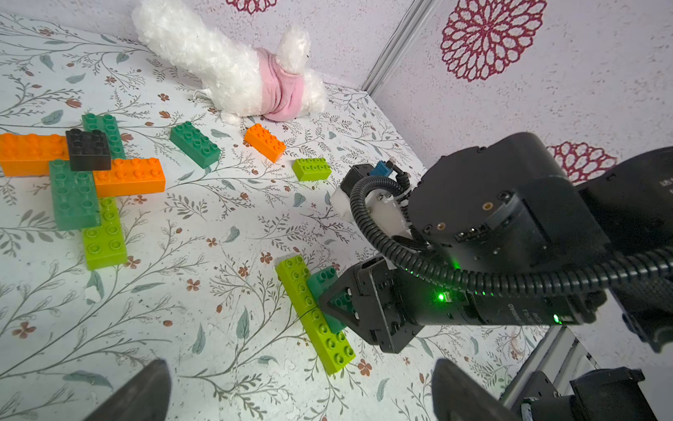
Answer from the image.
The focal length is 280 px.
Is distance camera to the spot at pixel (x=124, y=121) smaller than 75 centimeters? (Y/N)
Y
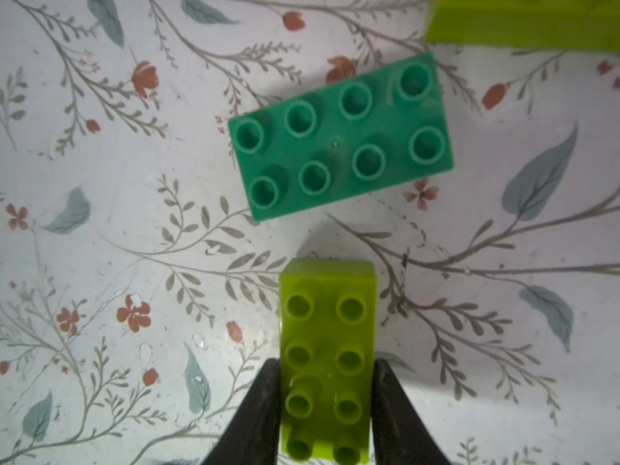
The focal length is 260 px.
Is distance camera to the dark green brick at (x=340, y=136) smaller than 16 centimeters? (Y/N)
Y
